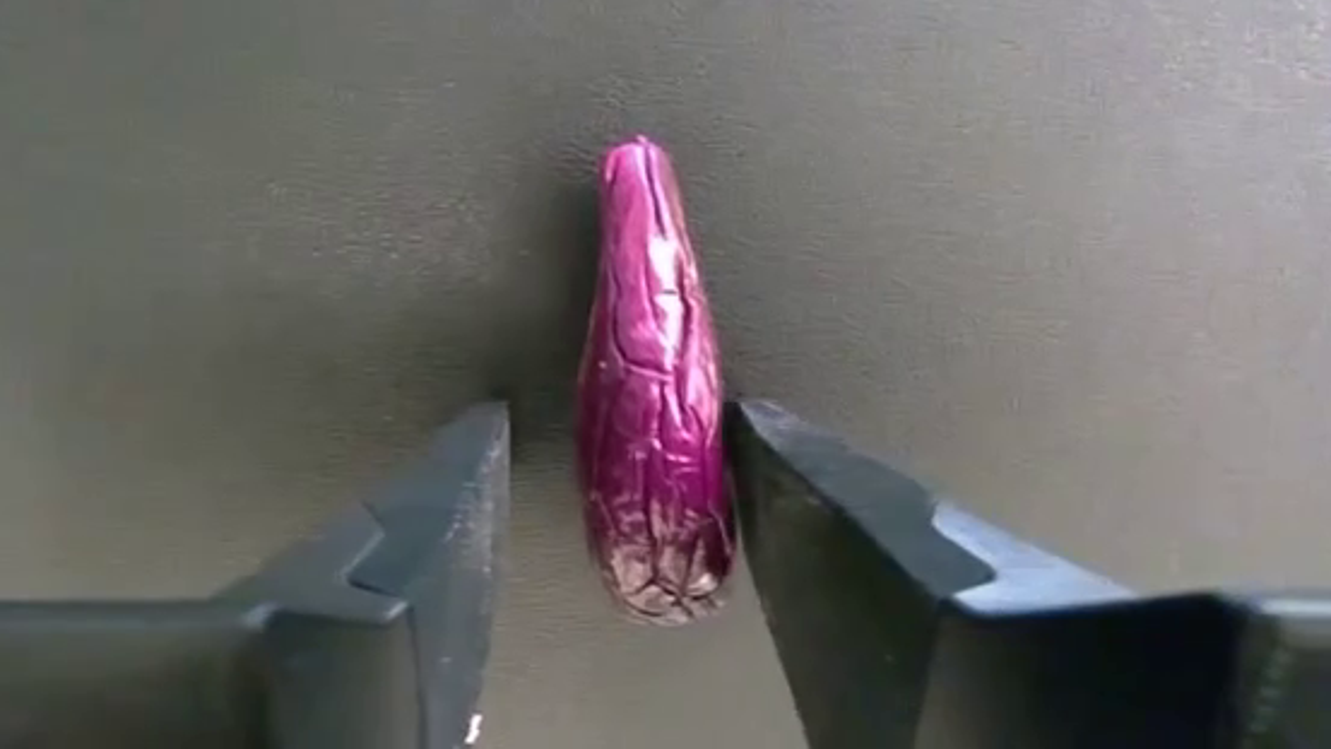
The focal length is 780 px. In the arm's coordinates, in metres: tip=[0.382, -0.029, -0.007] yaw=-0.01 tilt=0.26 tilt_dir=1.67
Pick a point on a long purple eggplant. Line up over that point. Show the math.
Long purple eggplant: pixel (651, 388)
Going straight down, the gripper lands at: (643, 446)
Offset right in the image ~ 0.000 m
Offset up in the image ~ 0.012 m
Image right, in the arm's axes = (cos(yaw), sin(yaw)) = (cos(-0.01), sin(-0.01)) = (1.000, -0.010)
Image up, in the arm's axes = (-sin(yaw), cos(yaw)) = (0.010, 1.000)
Move = offset right * image right + offset up * image up = 0.000 * (1.000, -0.010) + 0.012 * (0.010, 1.000) = (0.000, 0.012) m
Goal = tip + move = (0.382, -0.029) + (0.000, 0.012) = (0.382, -0.017) m
Distance to move = sqrt(0.000**2 + 0.012**2) = 0.012 m
Lined up already (within 0.02 m)? 0.012 < 0.02, so yes
